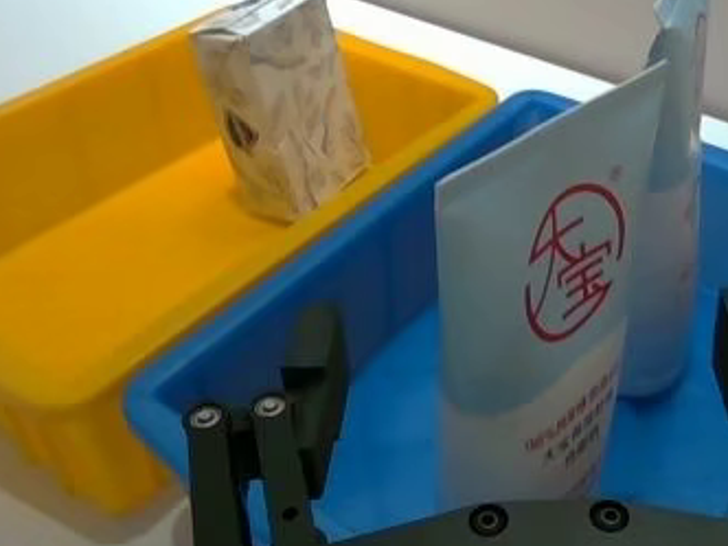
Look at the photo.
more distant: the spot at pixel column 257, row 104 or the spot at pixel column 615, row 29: the spot at pixel column 615, row 29
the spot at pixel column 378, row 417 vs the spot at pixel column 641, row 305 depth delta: 0.048 m
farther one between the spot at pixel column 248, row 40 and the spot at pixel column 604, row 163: the spot at pixel column 248, row 40
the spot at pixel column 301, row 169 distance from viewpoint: 0.400 m
